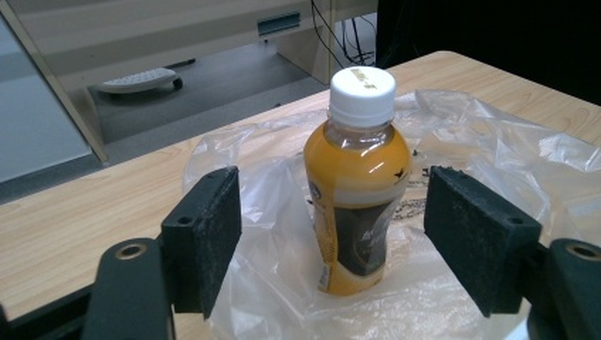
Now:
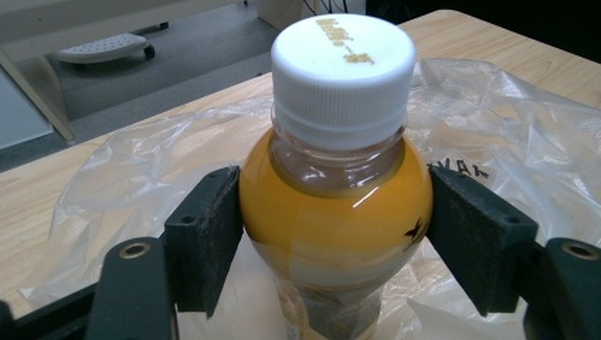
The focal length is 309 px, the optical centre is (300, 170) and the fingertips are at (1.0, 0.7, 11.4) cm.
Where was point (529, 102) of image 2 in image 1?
[494, 121]
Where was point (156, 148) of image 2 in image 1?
[231, 146]
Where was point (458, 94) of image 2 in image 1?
[443, 114]
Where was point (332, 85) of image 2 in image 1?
[357, 97]
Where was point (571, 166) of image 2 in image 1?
[526, 166]
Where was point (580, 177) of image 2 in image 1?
[532, 174]
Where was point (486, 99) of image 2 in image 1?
[463, 118]
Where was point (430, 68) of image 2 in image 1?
[422, 96]
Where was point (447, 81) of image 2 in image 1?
[434, 105]
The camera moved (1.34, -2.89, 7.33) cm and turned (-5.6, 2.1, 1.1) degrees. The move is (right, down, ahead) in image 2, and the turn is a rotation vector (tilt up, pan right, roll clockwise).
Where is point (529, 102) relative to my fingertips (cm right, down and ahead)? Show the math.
Same point in image 1: (494, 121)
Lens distortion: small
Without the rotation = (494, 121) rotated by (5.6, -2.1, -1.1) degrees = (481, 87)
Parallax in x = 481 - 529 = -48 px
Pixels from centre = 481 - 300 = 181 px
Depth = (focal length * move right - pixels from centre * move ahead) / parallax = (309 * 1.34 - 181 * 7.33) / (-48) = (414.06 - 1326.73) / (-48) = -912.67 / (-48) = 19.0 cm
Right of the camera = (x - centre x) * depth / focal length = (529 - 300) * 19.0 / 309 = 14.1 cm
Down from the camera = (y - centre y) * depth / focal length = (102 - 170) * 19.0 / 309 = -4.2 cm
From the fingertips = (right, down, depth) - fingertips = (14.1, -4.2, 19.0) - (1.0, 0.7, 11.4) = (13.1, -4.9, 7.6) cm
Between the fingers? no
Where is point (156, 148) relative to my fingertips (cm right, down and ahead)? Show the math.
Same point in image 1: (231, 146)
Lens distortion: small
Without the rotation = (231, 146) rotated by (5.6, -2.1, -1.1) degrees = (217, 116)
Parallax in x = 217 - 156 = 61 px
Pixels from centre = 217 - 300 = -83 px
Depth = (focal length * move right - pixels from centre * move ahead) / parallax = (309 * 1.34 - (-83) * 7.33) / 61 = (414.06 - (-608.39)) / 61 = 1022.45 / 61 = 16.8 cm
Right of the camera = (x - centre x) * depth / focal length = (156 - 300) * 16.8 / 309 = -7.8 cm
Down from the camera = (y - centre y) * depth / focal length = (148 - 170) * 16.8 / 309 = -1.2 cm
From the fingertips = (right, down, depth) - fingertips = (-7.8, -1.2, 16.8) - (1.0, 0.7, 11.4) = (-8.8, -1.9, 5.4) cm
Between the fingers? no
